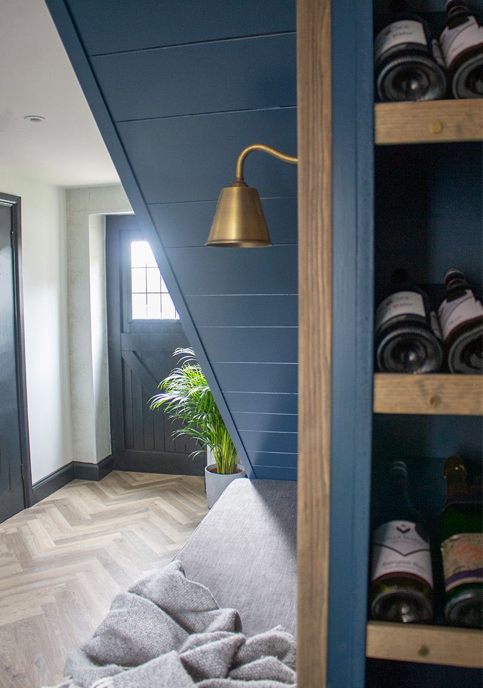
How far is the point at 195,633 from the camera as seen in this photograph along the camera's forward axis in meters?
1.35

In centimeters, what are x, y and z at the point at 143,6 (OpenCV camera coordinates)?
(-19, -66, 115)

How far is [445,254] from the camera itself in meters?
0.99

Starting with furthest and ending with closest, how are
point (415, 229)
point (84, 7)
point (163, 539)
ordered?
point (163, 539), point (84, 7), point (415, 229)

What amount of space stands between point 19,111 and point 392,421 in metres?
2.38

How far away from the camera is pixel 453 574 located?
73cm

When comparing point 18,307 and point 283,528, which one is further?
point 18,307

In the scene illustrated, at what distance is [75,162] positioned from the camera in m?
3.60

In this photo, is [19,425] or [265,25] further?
[19,425]

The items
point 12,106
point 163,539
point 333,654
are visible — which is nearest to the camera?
point 333,654

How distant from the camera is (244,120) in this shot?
4.44 feet

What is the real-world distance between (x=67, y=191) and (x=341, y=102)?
401 cm

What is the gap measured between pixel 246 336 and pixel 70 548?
2139mm

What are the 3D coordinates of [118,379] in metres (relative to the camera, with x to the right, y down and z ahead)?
(-0.97, 0.28, 4.61)

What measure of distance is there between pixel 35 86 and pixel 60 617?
7.67 feet

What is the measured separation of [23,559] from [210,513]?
160 centimetres

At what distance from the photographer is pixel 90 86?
4.37 feet

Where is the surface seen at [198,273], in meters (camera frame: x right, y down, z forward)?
(-0.13, -0.22, 1.78)

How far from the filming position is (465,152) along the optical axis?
32.0 inches

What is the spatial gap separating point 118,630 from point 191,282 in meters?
0.99

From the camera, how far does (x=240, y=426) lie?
2.47 m

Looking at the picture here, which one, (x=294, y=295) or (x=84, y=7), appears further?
(x=294, y=295)

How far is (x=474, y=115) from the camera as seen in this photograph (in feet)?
2.19
